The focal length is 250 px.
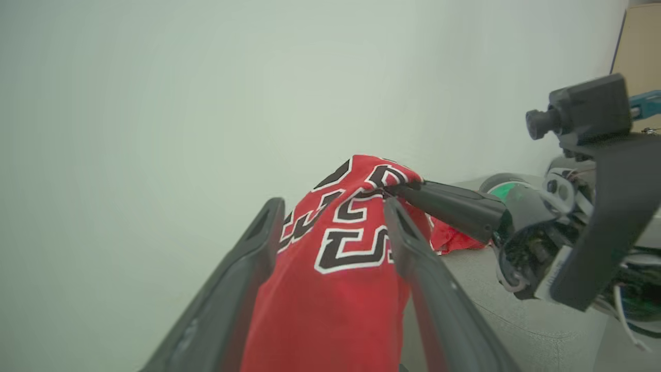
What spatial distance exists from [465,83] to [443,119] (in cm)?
13.4

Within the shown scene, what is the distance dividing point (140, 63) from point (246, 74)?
17.9 cm

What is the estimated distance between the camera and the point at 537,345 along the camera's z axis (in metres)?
0.355

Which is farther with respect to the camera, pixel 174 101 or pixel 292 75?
pixel 292 75

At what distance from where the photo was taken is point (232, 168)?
538 mm

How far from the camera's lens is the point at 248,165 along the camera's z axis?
0.556 metres

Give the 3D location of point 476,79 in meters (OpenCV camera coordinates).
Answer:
(0.487, -0.395, 0.826)

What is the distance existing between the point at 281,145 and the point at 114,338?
54.5 centimetres

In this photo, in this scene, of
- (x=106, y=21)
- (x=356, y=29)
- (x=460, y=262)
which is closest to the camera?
(x=106, y=21)

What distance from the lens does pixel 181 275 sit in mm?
538

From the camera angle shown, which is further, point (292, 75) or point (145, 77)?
point (292, 75)

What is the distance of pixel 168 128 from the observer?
0.448m

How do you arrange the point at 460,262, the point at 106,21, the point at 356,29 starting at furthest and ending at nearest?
1. the point at 356,29
2. the point at 460,262
3. the point at 106,21

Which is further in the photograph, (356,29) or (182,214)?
(356,29)

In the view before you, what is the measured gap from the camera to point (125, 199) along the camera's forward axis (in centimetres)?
44.0

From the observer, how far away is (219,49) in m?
0.456

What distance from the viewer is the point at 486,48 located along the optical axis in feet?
2.632

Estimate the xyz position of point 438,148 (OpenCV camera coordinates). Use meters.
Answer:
(0.387, -0.176, 0.906)

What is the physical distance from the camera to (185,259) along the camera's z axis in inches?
21.07

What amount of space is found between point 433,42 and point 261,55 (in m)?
0.554

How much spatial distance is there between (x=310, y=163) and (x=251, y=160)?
0.505ft

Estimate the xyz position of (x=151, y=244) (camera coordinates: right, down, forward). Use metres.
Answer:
(-0.362, 0.096, 0.486)

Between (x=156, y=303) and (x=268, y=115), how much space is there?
1.567 ft
